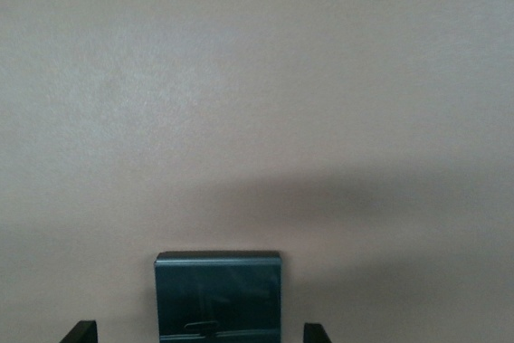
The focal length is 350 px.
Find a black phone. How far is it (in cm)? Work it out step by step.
Position in the image: (217, 320)
Endpoints: (157, 321), (280, 321)
Apparent span = 280 - 157 = 123 px
Real span ≈ 6.9 cm
Distance = focal length × real span / apparent span = 350 × 6.9 / 123 = 19.6 cm
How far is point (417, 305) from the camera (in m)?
0.21
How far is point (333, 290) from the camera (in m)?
0.21
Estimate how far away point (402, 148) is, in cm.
19.4
